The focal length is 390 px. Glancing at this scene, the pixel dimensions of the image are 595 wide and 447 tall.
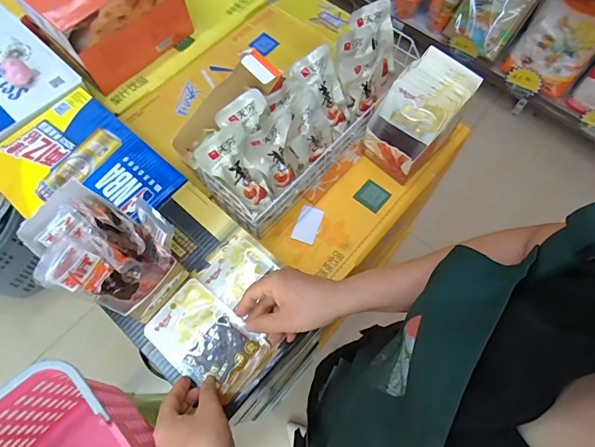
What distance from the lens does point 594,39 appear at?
1.566 meters

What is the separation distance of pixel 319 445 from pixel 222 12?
2.578 feet

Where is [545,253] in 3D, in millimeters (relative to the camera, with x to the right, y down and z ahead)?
(170, 21, 270)

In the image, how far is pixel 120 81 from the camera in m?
0.715

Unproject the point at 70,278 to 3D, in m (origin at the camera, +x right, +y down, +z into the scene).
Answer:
(-0.227, 0.055, 0.393)

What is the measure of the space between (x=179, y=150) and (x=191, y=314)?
296mm

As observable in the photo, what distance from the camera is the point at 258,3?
2.658 ft

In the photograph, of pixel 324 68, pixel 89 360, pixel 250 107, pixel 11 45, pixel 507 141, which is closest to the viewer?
pixel 250 107

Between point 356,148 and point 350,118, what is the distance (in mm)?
51

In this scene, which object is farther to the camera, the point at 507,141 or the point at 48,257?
the point at 507,141

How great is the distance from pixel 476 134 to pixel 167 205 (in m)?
1.676

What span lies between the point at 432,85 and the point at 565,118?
1.475 meters

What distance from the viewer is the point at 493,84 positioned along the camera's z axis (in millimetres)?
1702

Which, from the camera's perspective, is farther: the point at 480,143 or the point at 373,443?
the point at 480,143

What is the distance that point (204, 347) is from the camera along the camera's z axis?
1.578 ft

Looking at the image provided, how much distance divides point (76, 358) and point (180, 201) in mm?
1150

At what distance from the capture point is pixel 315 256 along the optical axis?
0.592m

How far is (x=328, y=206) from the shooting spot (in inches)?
24.47

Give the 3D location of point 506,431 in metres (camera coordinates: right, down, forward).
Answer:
(0.106, 0.105, 0.200)

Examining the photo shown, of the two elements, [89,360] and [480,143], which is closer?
[89,360]

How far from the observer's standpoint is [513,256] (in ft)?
1.254

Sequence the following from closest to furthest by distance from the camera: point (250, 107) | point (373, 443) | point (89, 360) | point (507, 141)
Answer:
point (373, 443), point (250, 107), point (89, 360), point (507, 141)

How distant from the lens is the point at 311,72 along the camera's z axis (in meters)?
0.592
